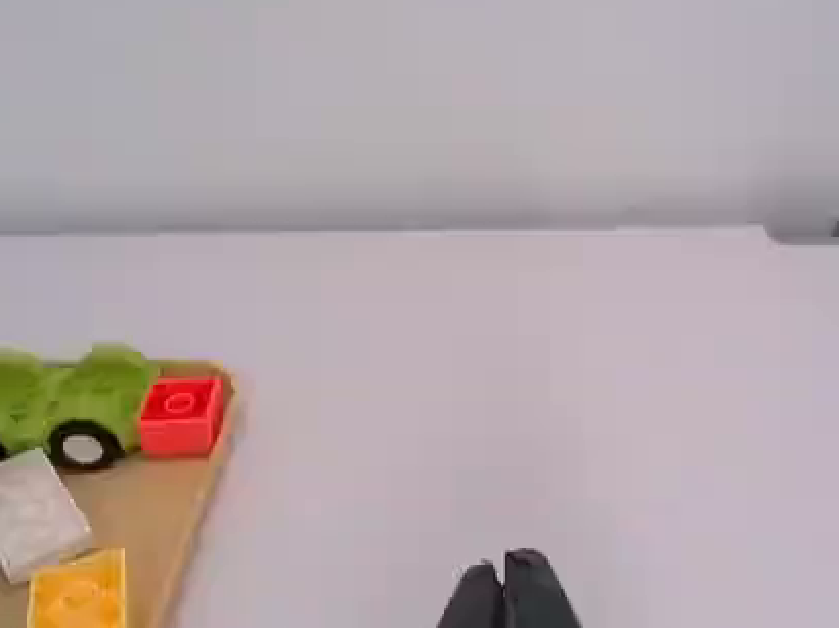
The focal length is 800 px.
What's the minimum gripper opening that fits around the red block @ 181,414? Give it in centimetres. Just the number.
3.6

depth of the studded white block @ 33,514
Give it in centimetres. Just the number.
32.3

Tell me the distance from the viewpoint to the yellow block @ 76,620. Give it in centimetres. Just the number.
27.1

